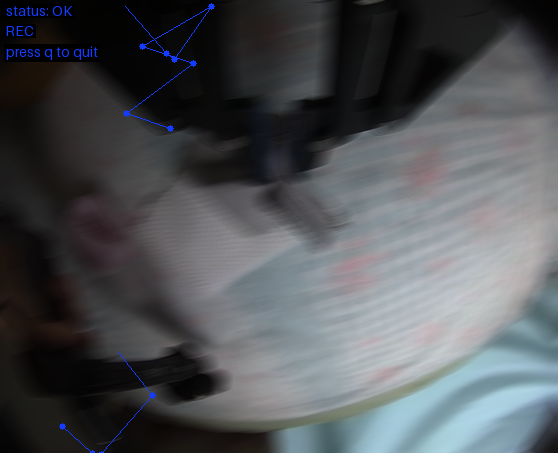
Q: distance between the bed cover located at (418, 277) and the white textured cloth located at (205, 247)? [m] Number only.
0.202
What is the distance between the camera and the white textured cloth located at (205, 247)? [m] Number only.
0.167
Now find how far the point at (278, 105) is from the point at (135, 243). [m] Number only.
0.172
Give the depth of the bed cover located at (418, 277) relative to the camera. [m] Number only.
0.180
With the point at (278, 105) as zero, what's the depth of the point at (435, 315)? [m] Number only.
0.071
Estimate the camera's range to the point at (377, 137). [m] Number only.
0.135
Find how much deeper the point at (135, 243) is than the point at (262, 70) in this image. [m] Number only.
0.053
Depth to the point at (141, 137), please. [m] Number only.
0.135
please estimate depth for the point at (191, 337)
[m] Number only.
0.216
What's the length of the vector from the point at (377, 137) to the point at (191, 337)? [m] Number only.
0.269
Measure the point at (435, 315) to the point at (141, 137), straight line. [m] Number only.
0.360
